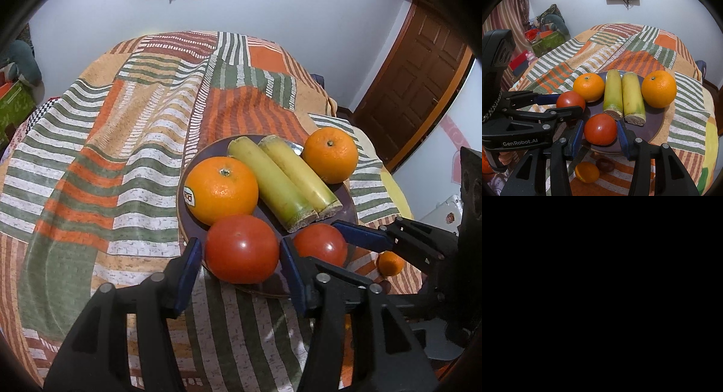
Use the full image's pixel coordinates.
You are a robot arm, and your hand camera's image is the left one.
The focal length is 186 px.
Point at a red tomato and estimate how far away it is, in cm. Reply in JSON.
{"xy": [242, 250], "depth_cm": 10.0}
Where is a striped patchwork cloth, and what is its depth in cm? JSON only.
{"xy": [105, 168], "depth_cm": 17.1}
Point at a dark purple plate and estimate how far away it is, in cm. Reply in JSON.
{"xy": [184, 224], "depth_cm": 14.6}
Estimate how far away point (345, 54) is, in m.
1.127
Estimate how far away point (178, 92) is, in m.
0.236
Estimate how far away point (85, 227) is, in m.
0.127
